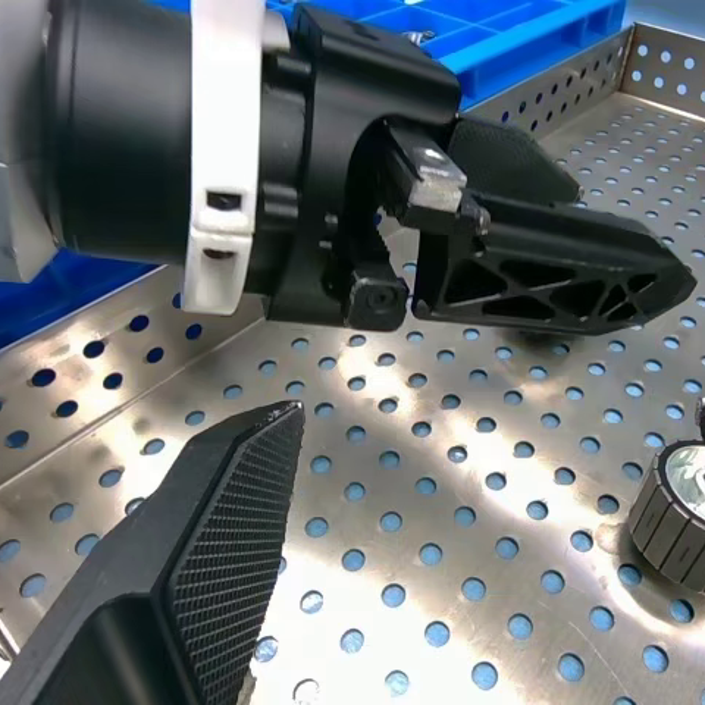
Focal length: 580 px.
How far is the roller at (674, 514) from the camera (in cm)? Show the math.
Actual span ≈ 4.1 cm
Opposite edges: (658, 457), (697, 592)
Span in pixels = √((697 - 658)² + (592 - 457)²) = 141 px
Distance from the camera = focal length · actual span / span in pixels = 580 · 4.1 / 141 = 16.9 cm
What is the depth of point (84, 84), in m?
0.09
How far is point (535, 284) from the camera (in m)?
0.14
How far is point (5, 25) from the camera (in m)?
0.09
